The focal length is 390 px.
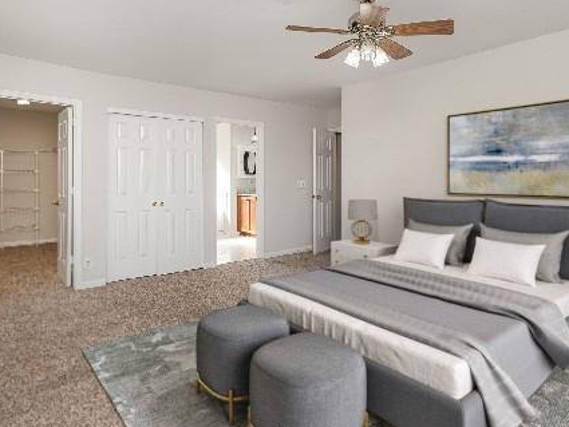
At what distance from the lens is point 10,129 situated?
777 centimetres

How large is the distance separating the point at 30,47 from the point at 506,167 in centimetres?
476

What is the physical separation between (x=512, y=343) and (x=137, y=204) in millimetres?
4500

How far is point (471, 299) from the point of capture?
242cm

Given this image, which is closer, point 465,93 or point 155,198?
point 465,93

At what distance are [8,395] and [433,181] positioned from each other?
156 inches

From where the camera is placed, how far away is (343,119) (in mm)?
5264

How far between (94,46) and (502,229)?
4169mm

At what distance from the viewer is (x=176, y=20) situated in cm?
320

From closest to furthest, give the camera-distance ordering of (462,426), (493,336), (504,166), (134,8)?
(462,426) → (493,336) → (134,8) → (504,166)

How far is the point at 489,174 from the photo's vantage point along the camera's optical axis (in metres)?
3.71

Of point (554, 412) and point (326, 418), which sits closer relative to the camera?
point (326, 418)

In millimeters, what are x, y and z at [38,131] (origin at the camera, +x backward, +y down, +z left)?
(-8015, -1602, 4734)

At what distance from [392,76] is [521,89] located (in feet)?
5.09

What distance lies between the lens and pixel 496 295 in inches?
97.0

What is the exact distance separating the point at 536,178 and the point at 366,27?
2192 mm

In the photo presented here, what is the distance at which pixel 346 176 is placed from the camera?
5285mm

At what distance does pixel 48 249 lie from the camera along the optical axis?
7.55m

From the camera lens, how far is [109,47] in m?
3.88

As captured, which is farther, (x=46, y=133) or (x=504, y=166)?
(x=46, y=133)

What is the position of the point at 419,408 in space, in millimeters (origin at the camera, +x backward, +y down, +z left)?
(-1748, 876, -612)

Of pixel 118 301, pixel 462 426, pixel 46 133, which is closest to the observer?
pixel 462 426

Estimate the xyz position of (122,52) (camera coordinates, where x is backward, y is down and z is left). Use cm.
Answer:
(-403, -162, 160)
